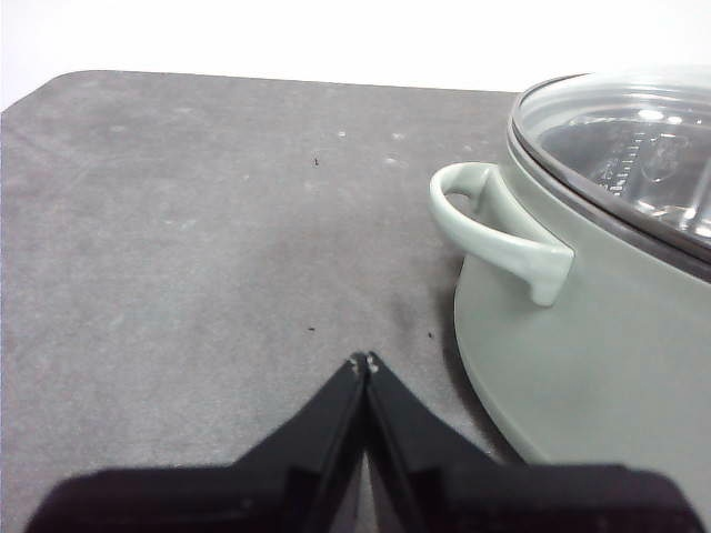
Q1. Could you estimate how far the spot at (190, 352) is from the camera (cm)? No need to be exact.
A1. Approx. 29 centimetres.

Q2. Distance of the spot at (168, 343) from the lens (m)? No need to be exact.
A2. Approx. 0.29 metres.

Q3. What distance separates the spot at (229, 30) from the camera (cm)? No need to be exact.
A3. Approx. 70 centimetres.

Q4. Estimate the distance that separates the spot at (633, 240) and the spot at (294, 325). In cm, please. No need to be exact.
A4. Approx. 20 centimetres.

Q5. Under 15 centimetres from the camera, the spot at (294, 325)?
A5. Nope.

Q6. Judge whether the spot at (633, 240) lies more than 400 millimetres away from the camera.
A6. Nope.

